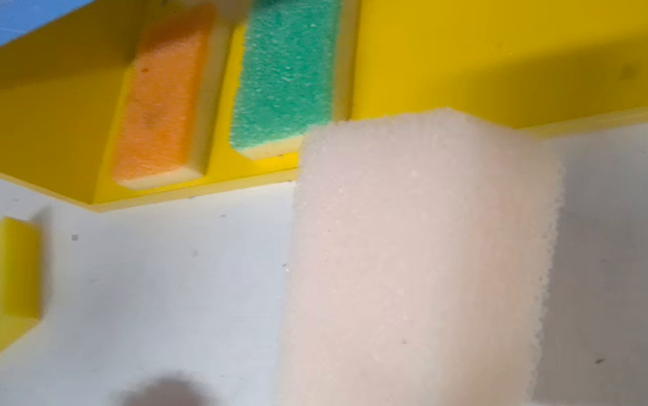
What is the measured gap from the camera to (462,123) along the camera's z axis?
89 millimetres

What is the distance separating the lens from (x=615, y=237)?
167 millimetres

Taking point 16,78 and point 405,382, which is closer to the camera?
point 405,382

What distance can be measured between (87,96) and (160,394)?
0.726 ft

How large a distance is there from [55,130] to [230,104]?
137 mm

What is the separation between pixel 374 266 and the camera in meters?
0.097

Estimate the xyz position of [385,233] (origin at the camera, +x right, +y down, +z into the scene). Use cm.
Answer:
(1.4, 0.6, 9.6)

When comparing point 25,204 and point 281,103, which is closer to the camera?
point 281,103

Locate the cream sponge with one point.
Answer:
(409, 309)

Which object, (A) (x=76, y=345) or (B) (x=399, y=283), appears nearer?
(B) (x=399, y=283)

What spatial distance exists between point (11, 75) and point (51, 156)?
2.02 inches

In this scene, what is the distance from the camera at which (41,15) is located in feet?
0.630

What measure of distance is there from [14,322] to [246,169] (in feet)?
0.744

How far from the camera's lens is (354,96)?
264mm

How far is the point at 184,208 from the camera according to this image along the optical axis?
0.344 meters

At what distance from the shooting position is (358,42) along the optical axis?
0.276m

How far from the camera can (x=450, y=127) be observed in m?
0.090

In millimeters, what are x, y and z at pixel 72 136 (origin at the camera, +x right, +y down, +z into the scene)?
(-175, -42, 388)
